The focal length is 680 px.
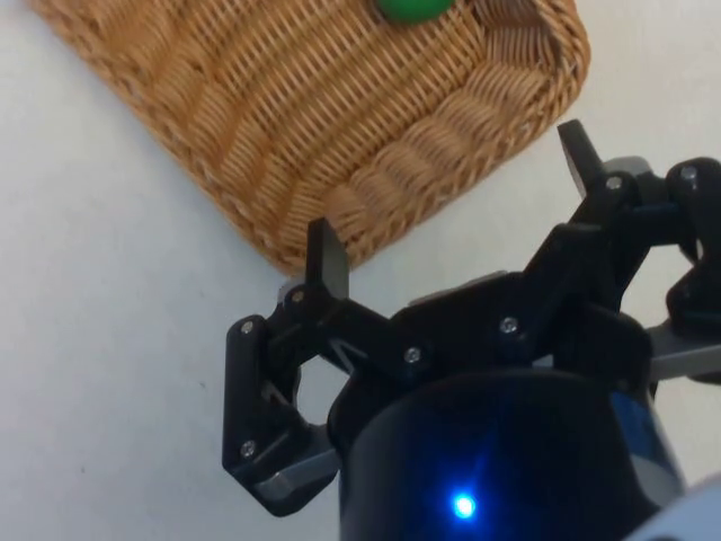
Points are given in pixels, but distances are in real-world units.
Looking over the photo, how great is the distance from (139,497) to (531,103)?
0.388 meters

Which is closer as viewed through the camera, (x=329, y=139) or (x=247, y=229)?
(x=247, y=229)

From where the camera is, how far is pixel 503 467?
0.108 metres

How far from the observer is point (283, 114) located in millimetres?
380

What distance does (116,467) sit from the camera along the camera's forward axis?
49.5 centimetres

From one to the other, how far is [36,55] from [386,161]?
0.195 meters

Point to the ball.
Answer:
(410,8)

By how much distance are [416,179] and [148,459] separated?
28.8cm

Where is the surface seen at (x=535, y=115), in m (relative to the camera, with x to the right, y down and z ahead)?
(0.086, -0.083, 0.343)

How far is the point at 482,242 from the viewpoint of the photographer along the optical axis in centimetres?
43.7

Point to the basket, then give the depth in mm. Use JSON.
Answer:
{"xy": [339, 124], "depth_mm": 384}

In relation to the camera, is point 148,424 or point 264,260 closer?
point 264,260

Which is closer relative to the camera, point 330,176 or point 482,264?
point 330,176

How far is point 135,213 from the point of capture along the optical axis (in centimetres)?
41.1

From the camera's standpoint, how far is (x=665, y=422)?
519mm

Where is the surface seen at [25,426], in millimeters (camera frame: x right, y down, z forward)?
(-231, 98, 473)

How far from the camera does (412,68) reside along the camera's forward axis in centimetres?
37.5

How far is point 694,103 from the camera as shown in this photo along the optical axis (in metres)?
0.405

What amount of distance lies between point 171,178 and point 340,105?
10.9cm
